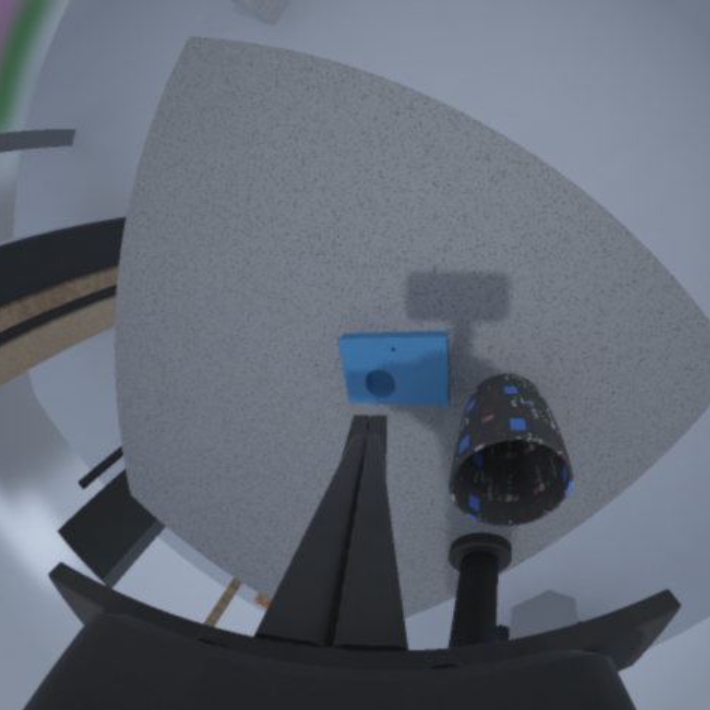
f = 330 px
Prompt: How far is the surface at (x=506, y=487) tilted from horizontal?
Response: 87 degrees

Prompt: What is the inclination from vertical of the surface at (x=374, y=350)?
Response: 90 degrees

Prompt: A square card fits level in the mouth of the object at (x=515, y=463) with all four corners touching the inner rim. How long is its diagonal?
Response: 8.6 centimetres

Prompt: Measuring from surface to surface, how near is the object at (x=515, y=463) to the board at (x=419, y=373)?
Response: 1.5 centimetres

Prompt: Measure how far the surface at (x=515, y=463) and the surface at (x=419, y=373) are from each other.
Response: 12.6 centimetres

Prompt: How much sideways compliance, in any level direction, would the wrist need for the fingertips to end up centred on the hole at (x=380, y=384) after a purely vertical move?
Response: 6.6 centimetres

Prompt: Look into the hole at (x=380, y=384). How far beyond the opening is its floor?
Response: 1.5 centimetres

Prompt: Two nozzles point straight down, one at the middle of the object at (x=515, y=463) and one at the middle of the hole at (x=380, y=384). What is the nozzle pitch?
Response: 12.3 centimetres

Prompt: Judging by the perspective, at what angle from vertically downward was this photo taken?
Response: 31 degrees

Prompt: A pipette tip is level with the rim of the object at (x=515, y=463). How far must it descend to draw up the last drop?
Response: 10.2 centimetres

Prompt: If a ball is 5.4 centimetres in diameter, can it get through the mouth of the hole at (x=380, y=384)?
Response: no

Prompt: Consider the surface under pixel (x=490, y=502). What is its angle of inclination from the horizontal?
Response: 89 degrees

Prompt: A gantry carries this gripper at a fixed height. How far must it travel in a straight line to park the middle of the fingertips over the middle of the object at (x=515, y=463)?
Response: 11.6 centimetres

